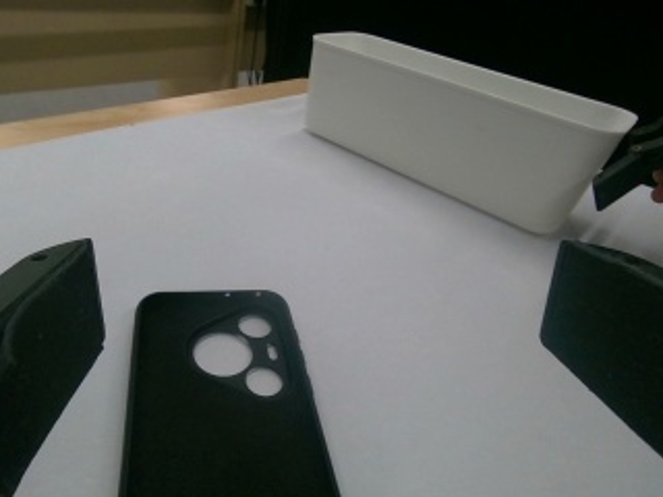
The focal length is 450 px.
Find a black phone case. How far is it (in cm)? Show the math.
Position in the image: (220, 440)
Endpoints: (129, 394), (311, 394)
Apparent size = 311 - 129 = 182 px
Actual size ≈ 8.1 cm
Depth = focal length * actual size / apparent size = 450 * 8.1 / 182 = 20.0 cm
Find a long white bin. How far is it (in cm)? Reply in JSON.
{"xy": [498, 139], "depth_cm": 35.3}
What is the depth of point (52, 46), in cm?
136.1
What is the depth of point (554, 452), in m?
0.204
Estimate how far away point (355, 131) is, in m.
0.438
